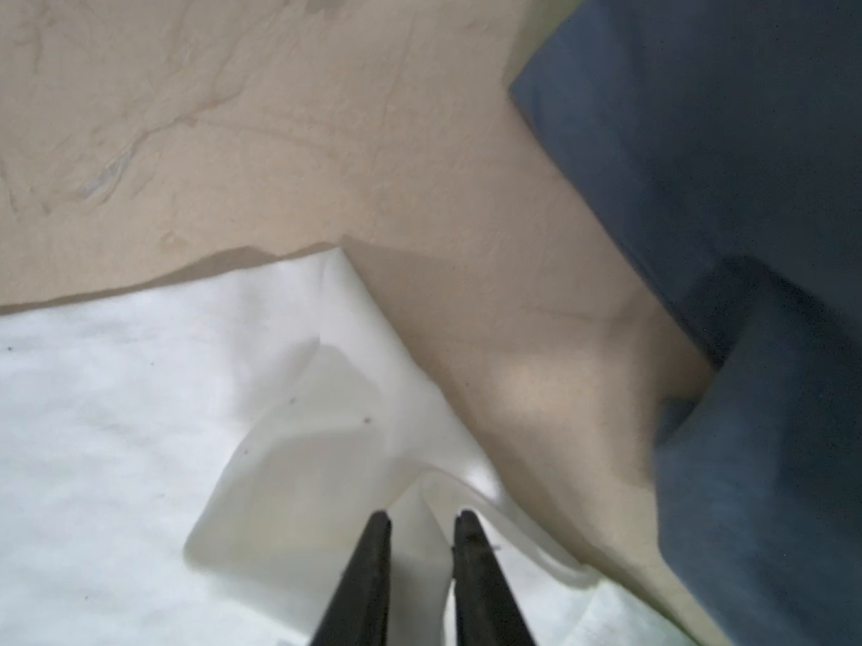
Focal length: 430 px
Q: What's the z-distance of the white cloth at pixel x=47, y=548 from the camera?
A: About 0.144 m
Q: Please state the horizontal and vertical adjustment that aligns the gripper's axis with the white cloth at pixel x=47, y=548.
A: Left: 0.127 m and down: 0.046 m
